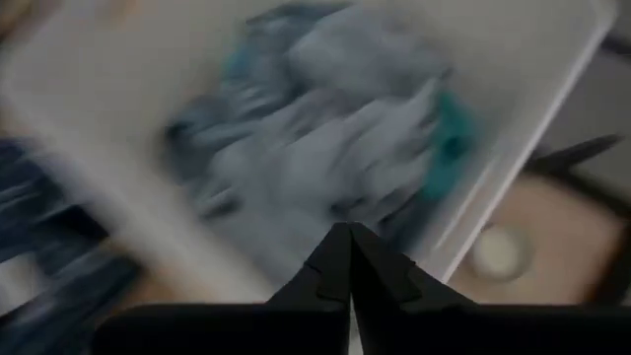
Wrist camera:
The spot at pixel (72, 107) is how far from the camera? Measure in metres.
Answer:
0.509 m
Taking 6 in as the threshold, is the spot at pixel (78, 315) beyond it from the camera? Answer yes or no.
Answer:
yes
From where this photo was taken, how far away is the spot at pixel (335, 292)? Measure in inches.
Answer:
2.4 in
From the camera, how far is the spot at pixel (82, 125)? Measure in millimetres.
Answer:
497 mm
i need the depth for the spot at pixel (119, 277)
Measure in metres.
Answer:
0.392 m
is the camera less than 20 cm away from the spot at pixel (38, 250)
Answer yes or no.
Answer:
no
